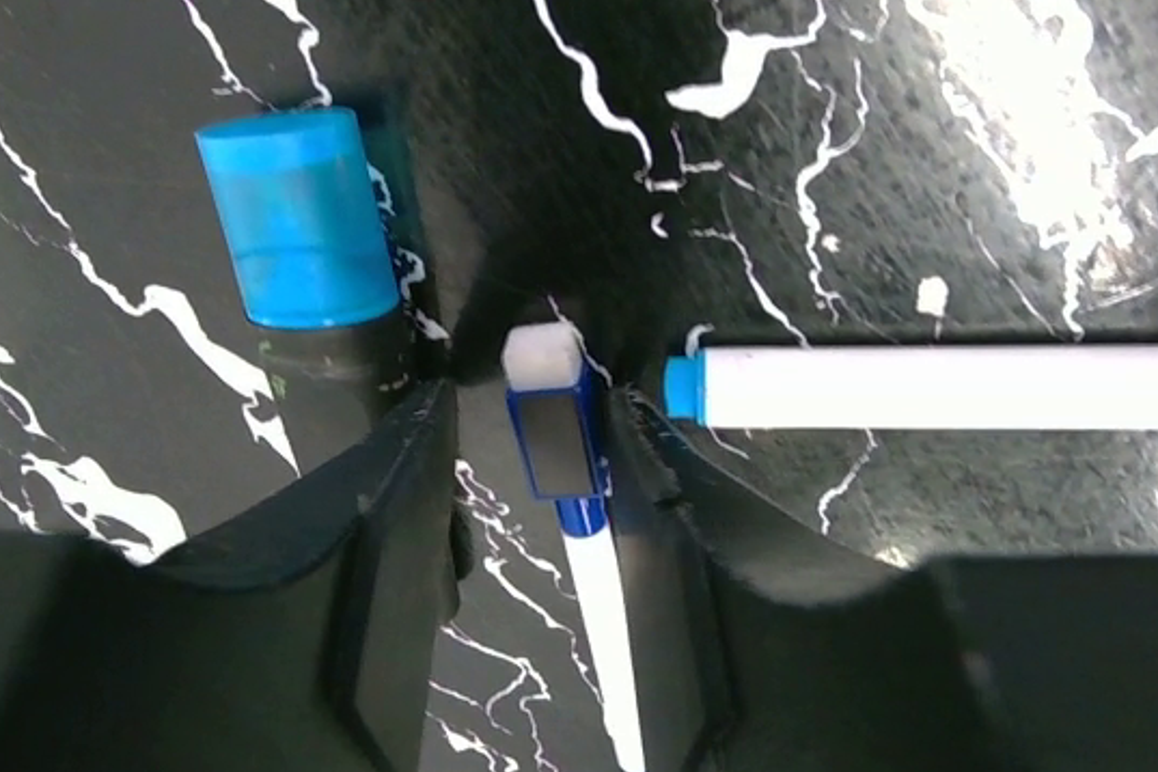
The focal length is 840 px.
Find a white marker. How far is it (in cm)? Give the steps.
Location: (949, 384)
Endpoints: (946, 348), (946, 428)
Size in the image = 428 - 348 = 80 px
Actual size ≈ 1.3 cm
Depth = focal length × actual size / size in the image = 840 × 1.3 / 80 = 13.7 cm
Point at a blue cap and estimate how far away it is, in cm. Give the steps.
Location: (298, 216)
Endpoints: (274, 114), (328, 328)
Size in the image = √((328 - 274)² + (328 - 114)²) = 221 px
Actual size ≈ 3.4 cm
Depth = focal length × actual size / size in the image = 840 × 3.4 / 221 = 12.9 cm
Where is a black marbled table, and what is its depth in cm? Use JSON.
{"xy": [885, 29], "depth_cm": 11.8}
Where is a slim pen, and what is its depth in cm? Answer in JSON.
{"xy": [561, 438], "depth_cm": 14.3}
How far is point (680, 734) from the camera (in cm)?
7.2
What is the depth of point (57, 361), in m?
0.172
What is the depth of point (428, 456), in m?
0.113
